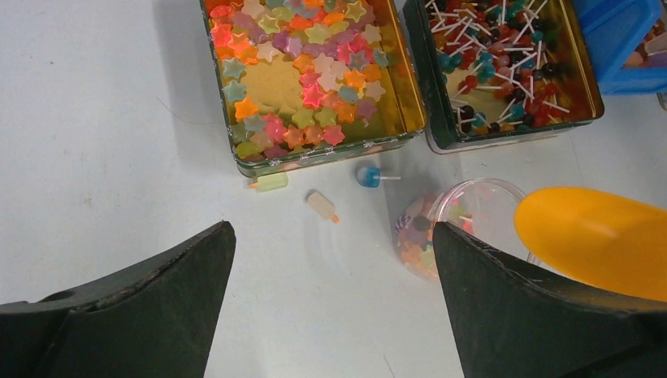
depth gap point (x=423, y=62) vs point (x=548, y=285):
265 mm
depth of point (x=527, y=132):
334 mm
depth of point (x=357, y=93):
345 mm
